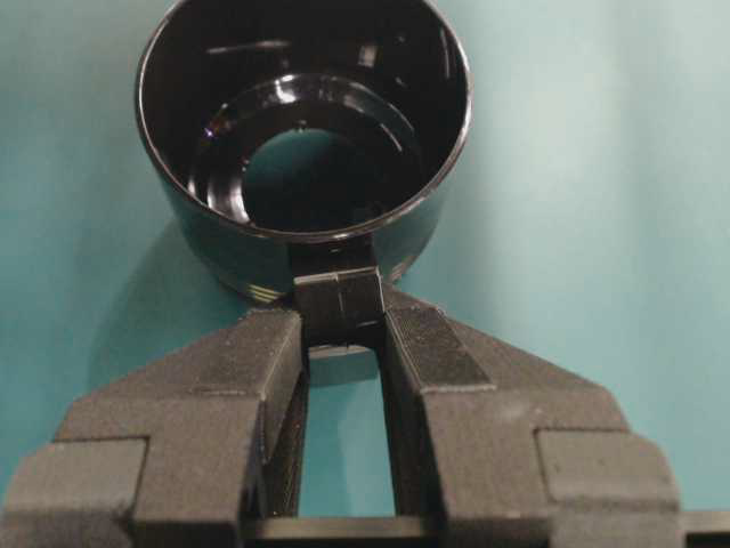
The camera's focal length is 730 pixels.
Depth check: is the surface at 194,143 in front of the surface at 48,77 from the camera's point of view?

yes

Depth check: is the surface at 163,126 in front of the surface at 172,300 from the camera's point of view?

yes

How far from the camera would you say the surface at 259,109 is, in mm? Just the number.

190

